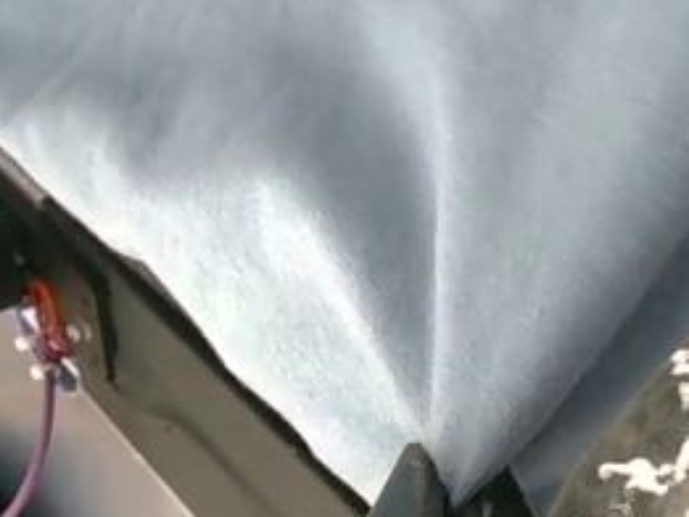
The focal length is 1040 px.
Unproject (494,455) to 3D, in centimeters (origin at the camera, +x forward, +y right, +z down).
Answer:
(13.1, 1.9, 2.5)

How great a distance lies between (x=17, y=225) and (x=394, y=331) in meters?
0.462

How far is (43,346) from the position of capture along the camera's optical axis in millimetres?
609

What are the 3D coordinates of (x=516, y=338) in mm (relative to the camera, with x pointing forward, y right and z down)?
(151, 25, 12)

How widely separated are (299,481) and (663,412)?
0.219 m

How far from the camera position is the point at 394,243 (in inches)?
7.06

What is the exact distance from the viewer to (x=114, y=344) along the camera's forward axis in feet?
1.833

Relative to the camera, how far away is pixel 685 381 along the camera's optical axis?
0.240 meters

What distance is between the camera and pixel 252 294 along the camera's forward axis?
199 millimetres

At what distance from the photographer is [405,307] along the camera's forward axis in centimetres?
17.3

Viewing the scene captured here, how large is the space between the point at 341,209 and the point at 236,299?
0.030m

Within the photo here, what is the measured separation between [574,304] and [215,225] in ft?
0.269

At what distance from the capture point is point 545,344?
0.486ft

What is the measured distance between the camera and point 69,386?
656 millimetres

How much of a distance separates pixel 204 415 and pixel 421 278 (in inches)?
13.32

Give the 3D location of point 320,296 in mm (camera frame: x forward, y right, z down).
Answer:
(185, -4, 7)

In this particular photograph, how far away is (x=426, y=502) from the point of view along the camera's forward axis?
11.4 cm
